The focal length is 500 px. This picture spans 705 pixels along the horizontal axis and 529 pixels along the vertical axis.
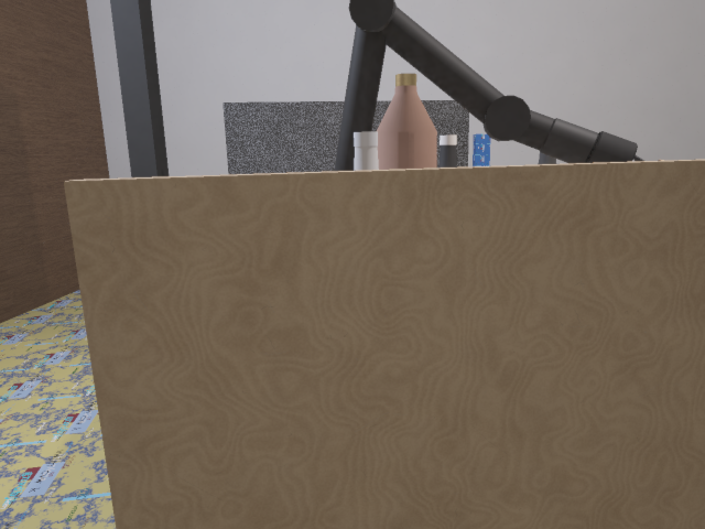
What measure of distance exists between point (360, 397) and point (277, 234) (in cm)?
14.0

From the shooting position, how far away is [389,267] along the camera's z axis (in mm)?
362

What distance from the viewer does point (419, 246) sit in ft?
1.188

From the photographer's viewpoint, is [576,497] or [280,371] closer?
[280,371]

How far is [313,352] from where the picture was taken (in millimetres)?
366

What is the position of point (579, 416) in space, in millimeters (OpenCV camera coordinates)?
(190, 126, 417)

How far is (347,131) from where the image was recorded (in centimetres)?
82.8

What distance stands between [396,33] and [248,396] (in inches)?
25.08

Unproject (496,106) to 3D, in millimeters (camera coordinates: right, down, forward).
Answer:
(227, -249, 789)

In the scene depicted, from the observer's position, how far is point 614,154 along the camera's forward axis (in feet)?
2.487

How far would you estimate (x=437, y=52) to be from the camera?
78.6 cm

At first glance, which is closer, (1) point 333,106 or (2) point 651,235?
(2) point 651,235

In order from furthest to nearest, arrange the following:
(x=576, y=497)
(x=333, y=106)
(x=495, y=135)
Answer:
(x=333, y=106)
(x=495, y=135)
(x=576, y=497)

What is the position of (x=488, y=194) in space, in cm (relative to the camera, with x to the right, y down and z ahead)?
(9.9, -5.1, 36.2)

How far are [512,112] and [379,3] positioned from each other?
26.5cm

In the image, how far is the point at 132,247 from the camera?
1.080ft

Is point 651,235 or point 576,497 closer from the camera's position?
point 651,235

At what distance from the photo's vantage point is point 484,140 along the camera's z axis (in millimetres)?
2511

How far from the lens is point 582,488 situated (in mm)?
434

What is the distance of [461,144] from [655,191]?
4.649 ft

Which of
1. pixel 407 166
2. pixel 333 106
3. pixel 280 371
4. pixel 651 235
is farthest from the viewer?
pixel 333 106

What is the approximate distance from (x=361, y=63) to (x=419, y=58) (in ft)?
0.299

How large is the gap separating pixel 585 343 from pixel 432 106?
56.44 inches
